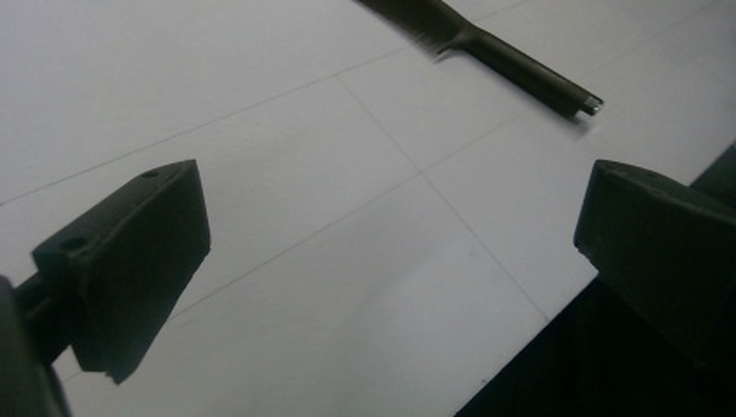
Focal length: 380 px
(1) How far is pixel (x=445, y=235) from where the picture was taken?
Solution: approx. 20.9 cm
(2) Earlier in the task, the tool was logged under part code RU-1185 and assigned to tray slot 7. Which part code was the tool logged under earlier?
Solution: RU-1185
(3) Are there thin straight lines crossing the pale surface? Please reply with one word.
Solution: Yes
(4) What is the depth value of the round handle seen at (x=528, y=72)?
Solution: approx. 26.6 cm
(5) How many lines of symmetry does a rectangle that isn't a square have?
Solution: Two
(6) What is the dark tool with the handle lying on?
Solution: A white surface with thin lines
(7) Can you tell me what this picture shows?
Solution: Two dark gripper fingers are open above a white surface marked with thin lines, with a dark knife-like tool lying near the top.
